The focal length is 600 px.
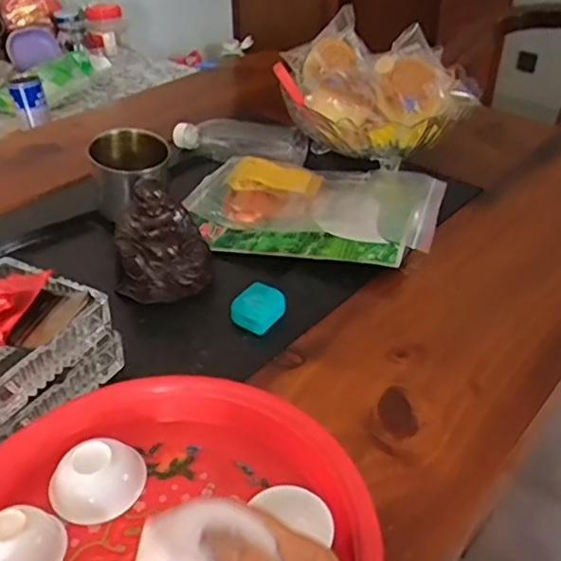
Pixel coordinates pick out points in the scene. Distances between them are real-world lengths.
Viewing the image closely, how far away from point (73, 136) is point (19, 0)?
3.198 feet

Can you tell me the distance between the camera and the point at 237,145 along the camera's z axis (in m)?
0.774

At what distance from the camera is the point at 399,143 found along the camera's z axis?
26.97 inches

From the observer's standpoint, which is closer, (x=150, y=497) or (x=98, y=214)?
(x=150, y=497)

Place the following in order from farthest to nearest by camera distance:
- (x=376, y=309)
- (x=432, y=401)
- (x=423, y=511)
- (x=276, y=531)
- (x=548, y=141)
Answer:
(x=548, y=141)
(x=376, y=309)
(x=432, y=401)
(x=423, y=511)
(x=276, y=531)

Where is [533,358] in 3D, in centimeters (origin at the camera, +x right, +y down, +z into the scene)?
(20.6, 6.4, 49.0)

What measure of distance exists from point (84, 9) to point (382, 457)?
1573mm

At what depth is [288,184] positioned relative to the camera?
71.4cm

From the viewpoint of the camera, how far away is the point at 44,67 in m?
1.341

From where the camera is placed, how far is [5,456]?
0.392 m

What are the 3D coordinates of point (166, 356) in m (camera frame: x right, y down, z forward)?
(-0.097, 0.065, 0.510)

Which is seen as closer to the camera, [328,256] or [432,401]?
[432,401]

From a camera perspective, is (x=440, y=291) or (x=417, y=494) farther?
(x=440, y=291)

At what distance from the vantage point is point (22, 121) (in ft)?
4.106

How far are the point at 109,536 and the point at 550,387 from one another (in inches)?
13.60

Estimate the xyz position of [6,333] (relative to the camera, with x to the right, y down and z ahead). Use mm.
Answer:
(-203, 39, 444)

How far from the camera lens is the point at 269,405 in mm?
423

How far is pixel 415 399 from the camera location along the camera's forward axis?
0.457 m

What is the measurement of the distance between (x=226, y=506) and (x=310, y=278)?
37.8cm

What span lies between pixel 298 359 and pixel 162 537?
30.8 centimetres

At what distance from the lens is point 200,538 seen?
20.5 centimetres

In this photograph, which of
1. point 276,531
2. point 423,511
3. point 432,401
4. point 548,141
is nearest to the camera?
point 276,531

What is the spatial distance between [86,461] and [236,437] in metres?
0.101
